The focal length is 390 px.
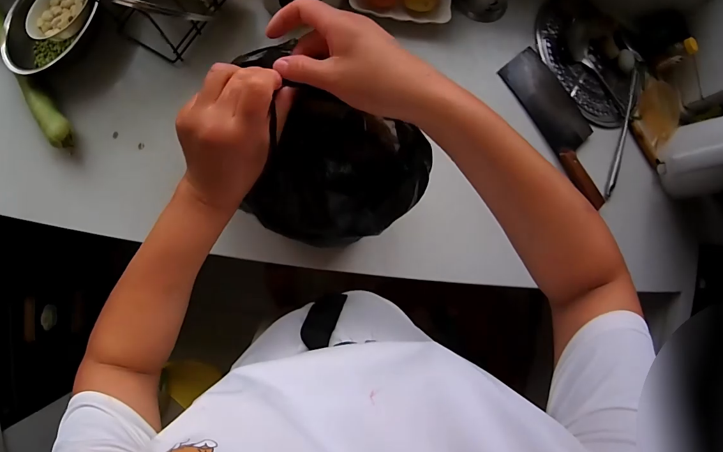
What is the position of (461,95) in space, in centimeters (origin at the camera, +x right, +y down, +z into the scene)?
(7.1, -8.7, 25.4)

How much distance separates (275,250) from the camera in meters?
0.55

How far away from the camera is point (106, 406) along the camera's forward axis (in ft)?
0.80

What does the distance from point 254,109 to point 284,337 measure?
258 millimetres

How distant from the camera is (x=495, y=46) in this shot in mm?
625

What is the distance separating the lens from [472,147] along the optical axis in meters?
0.27

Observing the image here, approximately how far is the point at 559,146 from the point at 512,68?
6.25 inches

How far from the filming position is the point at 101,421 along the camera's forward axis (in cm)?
22.9

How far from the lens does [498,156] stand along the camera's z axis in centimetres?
26.0

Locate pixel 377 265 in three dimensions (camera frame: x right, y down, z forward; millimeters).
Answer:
(23, 56, 557)

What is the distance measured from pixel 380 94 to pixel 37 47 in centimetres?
77.7

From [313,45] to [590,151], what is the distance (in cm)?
58.3

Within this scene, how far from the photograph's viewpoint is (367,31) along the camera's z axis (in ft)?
0.81

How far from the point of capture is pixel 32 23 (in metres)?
0.49

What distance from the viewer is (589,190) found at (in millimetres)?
613

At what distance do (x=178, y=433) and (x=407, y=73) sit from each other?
1.020 ft

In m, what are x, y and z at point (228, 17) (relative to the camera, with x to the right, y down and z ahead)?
(-0.217, -0.360, 0.580)
